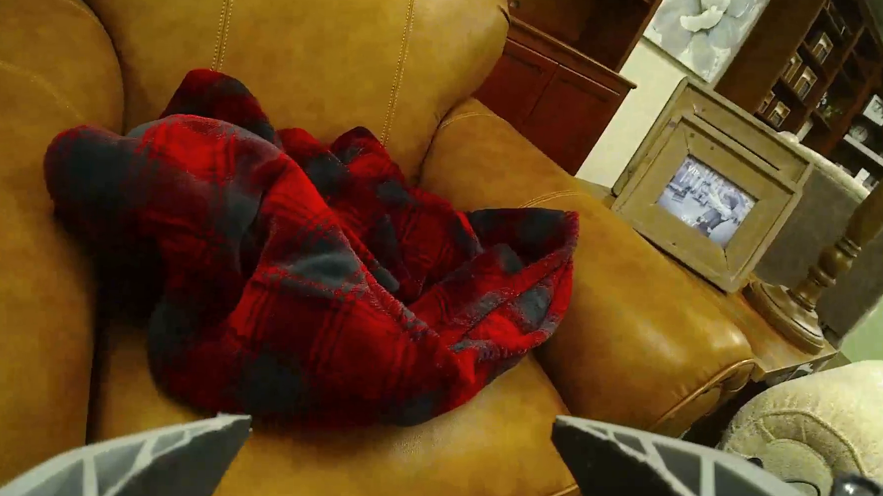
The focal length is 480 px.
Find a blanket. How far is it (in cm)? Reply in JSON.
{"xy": [331, 293], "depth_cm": 32.9}
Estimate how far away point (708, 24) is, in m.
2.39
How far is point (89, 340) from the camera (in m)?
0.30
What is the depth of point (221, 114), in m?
0.52
